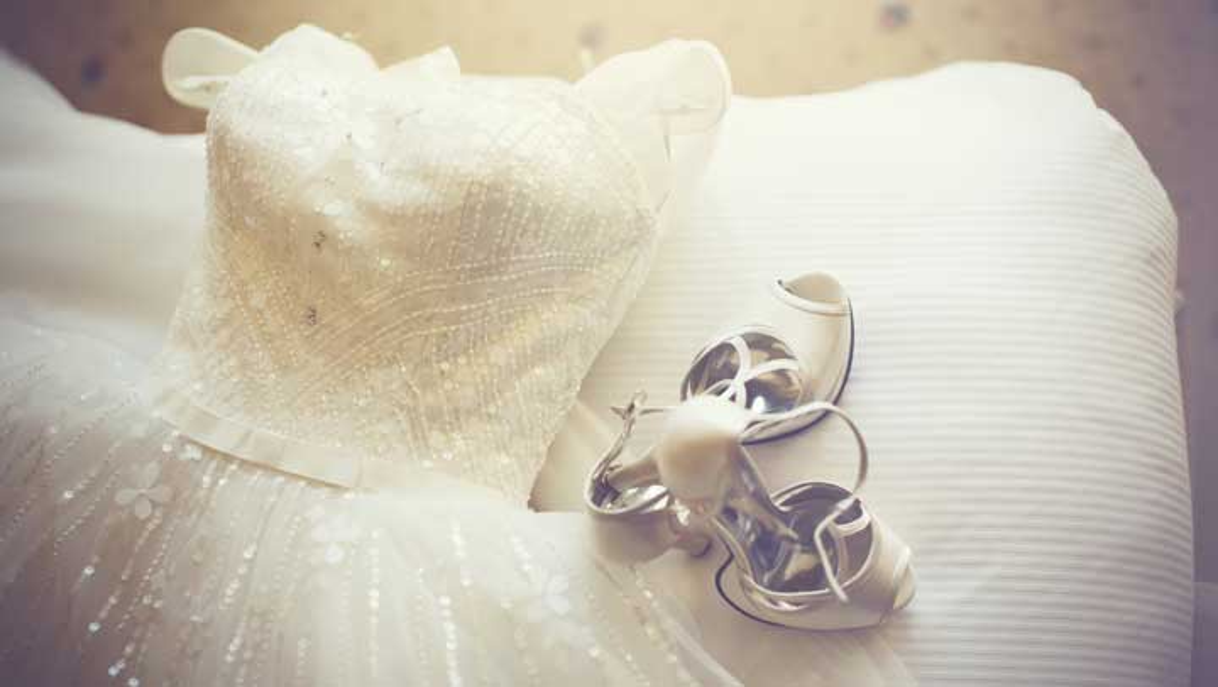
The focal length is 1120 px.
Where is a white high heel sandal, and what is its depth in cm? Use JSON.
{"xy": [743, 378], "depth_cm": 73.7}
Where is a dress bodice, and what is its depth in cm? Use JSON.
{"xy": [400, 266], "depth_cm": 69.6}
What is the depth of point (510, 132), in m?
0.695
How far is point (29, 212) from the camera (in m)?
0.821
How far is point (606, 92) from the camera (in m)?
0.745
